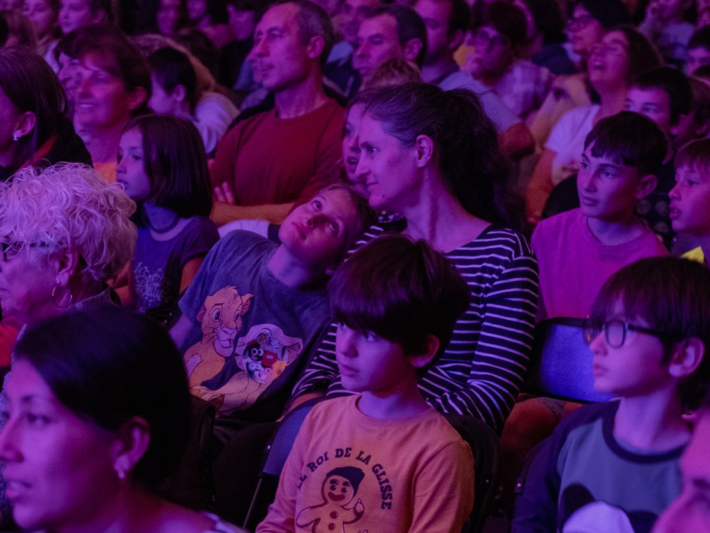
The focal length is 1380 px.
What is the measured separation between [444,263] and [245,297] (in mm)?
922

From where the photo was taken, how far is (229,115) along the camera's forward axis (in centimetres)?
605

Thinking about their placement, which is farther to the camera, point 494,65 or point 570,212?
point 494,65

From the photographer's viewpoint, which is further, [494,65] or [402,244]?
[494,65]

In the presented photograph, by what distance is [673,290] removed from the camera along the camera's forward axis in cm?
221

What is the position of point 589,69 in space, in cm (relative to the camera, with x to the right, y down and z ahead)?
(98, -82, 575)

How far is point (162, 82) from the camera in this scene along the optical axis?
5925 millimetres

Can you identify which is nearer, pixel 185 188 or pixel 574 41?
pixel 185 188

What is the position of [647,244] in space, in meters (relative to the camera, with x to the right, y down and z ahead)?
(0.81, -0.06, 3.79)

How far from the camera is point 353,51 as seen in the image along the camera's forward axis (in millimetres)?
7079

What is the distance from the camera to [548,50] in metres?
7.36

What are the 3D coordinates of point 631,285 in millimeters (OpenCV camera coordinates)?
(452, 30, 2246)

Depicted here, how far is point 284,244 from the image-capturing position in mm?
3426

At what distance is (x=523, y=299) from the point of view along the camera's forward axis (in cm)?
310

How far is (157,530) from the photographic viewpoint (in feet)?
5.56

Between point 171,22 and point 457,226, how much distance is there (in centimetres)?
598

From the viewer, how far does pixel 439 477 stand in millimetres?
2502

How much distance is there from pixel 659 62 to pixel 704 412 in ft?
14.7

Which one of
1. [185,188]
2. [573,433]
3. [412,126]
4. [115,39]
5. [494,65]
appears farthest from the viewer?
[494,65]

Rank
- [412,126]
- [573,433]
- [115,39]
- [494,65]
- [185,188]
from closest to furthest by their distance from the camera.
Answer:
[573,433]
[412,126]
[185,188]
[115,39]
[494,65]

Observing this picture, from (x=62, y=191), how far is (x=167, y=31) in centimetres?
630

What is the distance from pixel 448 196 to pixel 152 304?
1.00 metres

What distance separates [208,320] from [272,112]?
1861mm
